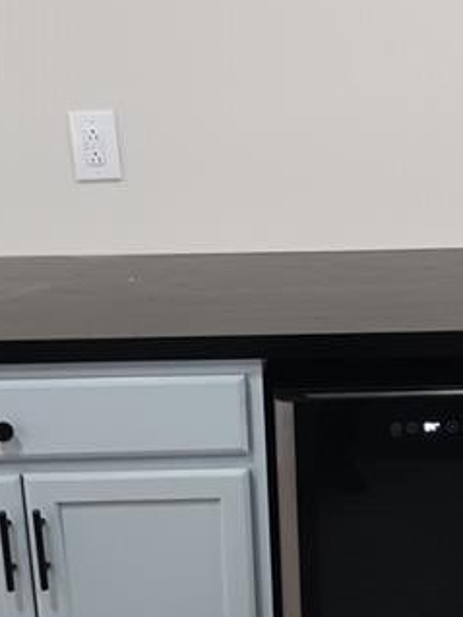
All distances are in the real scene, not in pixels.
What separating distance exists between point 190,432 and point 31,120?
820mm

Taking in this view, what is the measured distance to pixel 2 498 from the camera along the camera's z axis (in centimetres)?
169

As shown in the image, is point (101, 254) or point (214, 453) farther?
point (101, 254)

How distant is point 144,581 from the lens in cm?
171

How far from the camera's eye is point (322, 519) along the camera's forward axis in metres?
1.58

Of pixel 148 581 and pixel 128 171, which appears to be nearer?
pixel 148 581

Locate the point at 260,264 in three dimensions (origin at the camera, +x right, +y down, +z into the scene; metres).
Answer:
(0.06, -0.08, 2.08)

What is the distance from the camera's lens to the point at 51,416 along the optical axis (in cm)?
165

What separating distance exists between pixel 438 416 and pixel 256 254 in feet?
2.40

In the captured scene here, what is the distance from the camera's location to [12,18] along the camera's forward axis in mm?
2125

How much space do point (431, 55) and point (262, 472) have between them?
90cm

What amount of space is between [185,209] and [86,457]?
665mm

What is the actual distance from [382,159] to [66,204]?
2.06ft

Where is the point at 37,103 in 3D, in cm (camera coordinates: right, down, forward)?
(-37, -39, 215)

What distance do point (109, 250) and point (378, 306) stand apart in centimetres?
69

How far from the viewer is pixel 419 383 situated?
155 cm

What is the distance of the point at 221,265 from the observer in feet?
6.81

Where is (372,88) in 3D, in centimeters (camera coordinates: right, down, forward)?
(27, -42, 208)

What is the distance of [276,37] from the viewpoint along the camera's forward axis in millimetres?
2086

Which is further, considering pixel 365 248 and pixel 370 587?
pixel 365 248

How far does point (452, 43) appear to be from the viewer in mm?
2052
